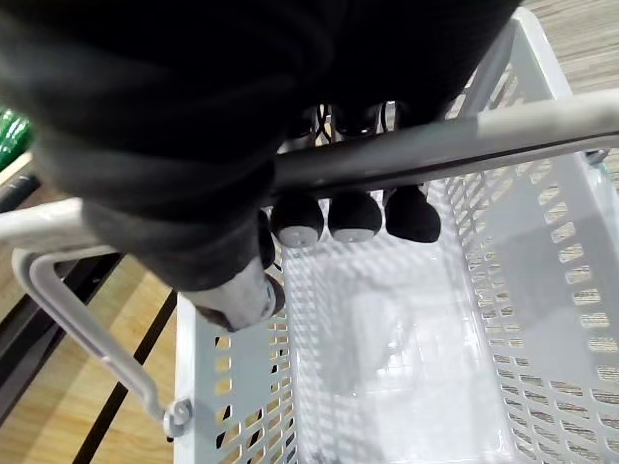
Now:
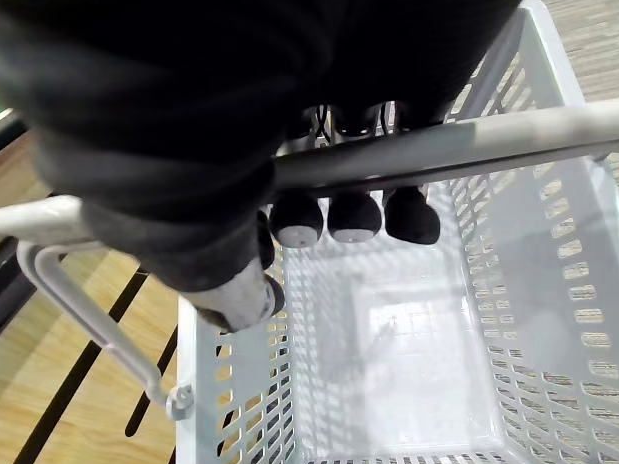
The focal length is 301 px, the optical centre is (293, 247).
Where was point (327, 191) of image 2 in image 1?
on the gripper
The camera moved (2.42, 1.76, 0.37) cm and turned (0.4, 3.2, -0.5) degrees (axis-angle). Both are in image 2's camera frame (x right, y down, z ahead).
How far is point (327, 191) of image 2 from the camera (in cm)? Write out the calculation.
Match in image 1: it moves with the camera, so can't triangulate
Depth by eye ≈ 8.9 cm
